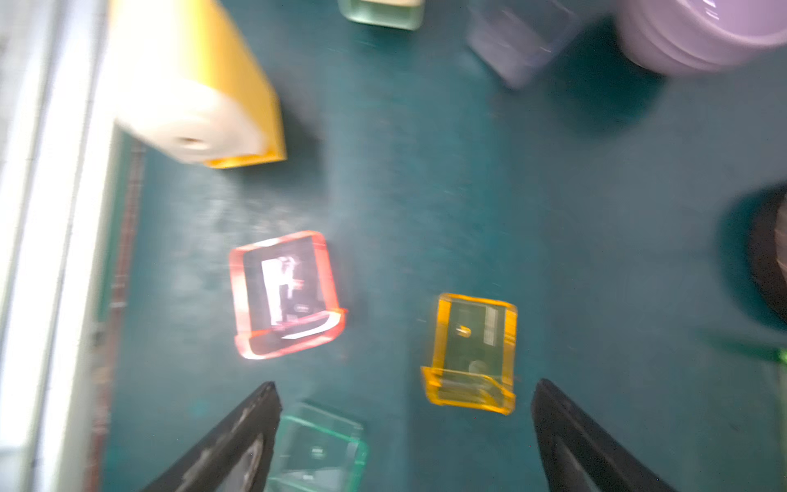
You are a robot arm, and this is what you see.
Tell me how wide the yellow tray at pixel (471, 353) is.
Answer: ~5.9 centimetres.
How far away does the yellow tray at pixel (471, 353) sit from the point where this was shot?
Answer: ~19.7 centimetres.
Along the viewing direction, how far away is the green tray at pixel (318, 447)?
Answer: ~18.1 centimetres.
